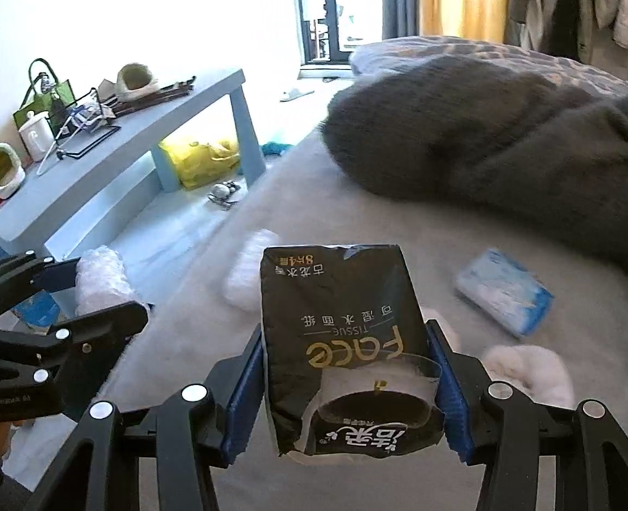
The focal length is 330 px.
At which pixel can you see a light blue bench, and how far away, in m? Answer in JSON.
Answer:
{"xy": [130, 140], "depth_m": 0.539}

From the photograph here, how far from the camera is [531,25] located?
3.370 feet

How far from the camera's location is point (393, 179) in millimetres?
299

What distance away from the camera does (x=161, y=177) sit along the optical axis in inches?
48.01

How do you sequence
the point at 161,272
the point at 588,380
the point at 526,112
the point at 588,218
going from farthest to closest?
the point at 161,272 > the point at 526,112 > the point at 588,218 > the point at 588,380

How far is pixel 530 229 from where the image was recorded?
27.9 cm

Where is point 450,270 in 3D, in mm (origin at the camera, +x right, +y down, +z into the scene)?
(112, 13, 260)

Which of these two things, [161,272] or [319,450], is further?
[161,272]

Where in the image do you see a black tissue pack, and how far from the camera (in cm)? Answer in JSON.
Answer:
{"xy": [348, 346], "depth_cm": 10.1}

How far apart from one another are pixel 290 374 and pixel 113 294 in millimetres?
109

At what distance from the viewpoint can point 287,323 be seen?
10.9 centimetres

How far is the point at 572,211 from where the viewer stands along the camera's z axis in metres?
0.217

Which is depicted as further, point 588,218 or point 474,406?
point 588,218

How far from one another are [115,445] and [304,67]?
247.6 cm

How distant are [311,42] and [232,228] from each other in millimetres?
2305

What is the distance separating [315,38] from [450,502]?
2.558 m

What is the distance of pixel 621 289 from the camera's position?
0.705 feet

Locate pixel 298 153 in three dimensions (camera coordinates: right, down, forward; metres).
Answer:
(-0.021, -0.132, 0.420)

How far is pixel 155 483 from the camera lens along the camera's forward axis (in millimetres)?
153

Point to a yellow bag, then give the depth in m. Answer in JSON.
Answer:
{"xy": [198, 157], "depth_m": 1.178}

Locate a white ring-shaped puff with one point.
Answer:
(531,373)

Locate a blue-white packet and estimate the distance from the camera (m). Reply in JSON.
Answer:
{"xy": [501, 292], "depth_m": 0.217}
